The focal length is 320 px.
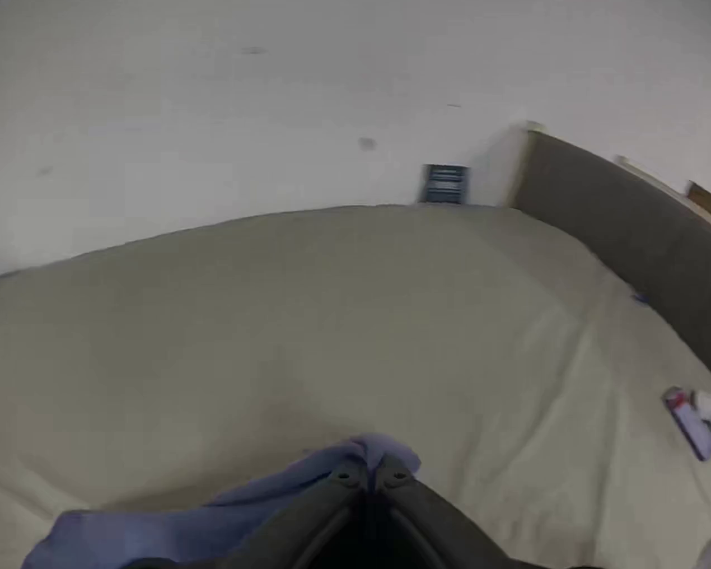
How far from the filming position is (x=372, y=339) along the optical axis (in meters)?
0.490

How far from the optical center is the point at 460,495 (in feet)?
0.950

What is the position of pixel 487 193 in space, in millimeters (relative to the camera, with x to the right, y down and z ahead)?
(504, -366, 1143)

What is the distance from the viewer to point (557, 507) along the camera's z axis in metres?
0.266

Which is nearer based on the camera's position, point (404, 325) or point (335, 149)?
point (404, 325)

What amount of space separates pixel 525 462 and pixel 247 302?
0.510m

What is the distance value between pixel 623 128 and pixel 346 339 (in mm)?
1769

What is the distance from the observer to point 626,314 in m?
0.555

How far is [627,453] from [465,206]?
917 mm

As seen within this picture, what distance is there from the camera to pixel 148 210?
790mm

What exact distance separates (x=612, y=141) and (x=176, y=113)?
5.987 ft

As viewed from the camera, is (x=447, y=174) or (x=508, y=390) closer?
(x=508, y=390)

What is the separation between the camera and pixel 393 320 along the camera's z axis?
0.528m

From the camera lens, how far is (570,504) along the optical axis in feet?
0.874

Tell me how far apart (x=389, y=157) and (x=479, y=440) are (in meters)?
0.860

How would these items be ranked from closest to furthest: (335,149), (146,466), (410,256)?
(146,466), (410,256), (335,149)

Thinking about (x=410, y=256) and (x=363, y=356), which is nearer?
(x=363, y=356)

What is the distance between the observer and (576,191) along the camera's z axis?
2.625 feet

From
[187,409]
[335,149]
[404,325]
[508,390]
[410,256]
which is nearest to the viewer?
[187,409]

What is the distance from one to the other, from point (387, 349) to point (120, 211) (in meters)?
0.850

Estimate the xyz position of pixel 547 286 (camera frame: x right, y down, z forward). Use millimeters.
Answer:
(436, -6, 638)

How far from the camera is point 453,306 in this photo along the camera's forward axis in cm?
56.9

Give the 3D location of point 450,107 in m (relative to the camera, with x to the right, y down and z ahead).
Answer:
(0.294, -0.584, 0.908)
